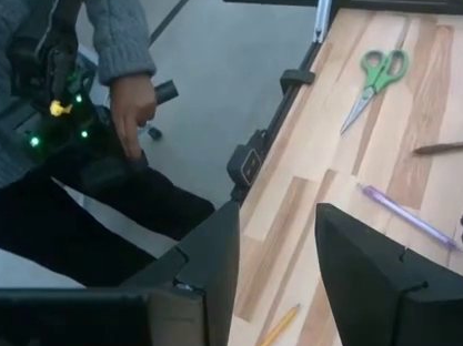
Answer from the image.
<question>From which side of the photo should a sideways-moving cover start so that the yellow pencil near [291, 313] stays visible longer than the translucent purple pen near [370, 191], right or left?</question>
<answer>right</answer>
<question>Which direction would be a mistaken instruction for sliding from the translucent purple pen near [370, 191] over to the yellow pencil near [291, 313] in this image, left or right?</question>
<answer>right</answer>
